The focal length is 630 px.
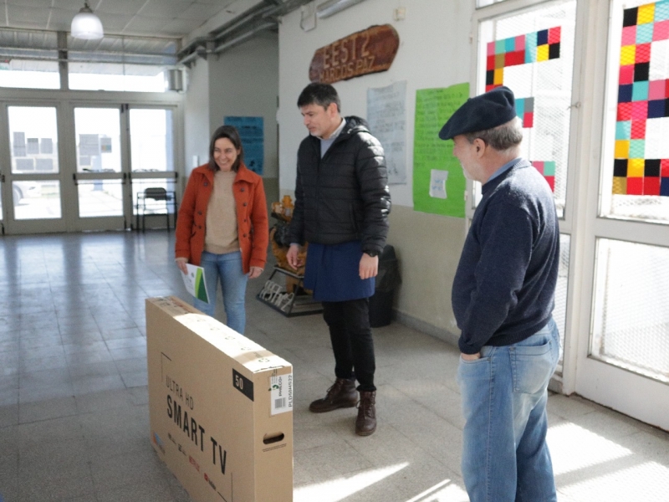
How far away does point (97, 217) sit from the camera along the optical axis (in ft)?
35.3

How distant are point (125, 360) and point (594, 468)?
9.23ft

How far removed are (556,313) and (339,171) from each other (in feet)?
5.16

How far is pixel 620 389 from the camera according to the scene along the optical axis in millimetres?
3125

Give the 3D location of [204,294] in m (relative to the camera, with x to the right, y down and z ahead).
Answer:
(-0.60, 0.20, 2.88)

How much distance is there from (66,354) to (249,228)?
1771 millimetres

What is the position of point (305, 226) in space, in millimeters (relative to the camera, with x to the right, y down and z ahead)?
(-138, -118, 2986)

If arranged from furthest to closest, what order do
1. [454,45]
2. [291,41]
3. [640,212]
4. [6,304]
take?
[291,41] → [6,304] → [454,45] → [640,212]

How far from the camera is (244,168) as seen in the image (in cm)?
323

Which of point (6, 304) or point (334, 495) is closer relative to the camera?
point (334, 495)

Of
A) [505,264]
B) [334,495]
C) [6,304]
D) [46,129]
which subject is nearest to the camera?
[505,264]

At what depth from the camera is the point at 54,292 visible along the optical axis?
19.6 ft

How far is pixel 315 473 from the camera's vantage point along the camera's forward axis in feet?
8.32

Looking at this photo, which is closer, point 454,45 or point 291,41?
point 454,45

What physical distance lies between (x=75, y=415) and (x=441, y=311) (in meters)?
2.46

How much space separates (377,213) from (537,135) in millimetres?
1353

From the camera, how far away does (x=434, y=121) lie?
4355 millimetres

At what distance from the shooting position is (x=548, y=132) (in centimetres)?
349

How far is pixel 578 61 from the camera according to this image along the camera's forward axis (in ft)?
10.5

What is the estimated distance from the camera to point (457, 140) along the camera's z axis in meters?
1.69

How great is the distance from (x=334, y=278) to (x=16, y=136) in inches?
360

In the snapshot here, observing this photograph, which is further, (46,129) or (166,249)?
(46,129)

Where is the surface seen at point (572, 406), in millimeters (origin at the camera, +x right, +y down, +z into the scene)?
(1229, 801, 3230)
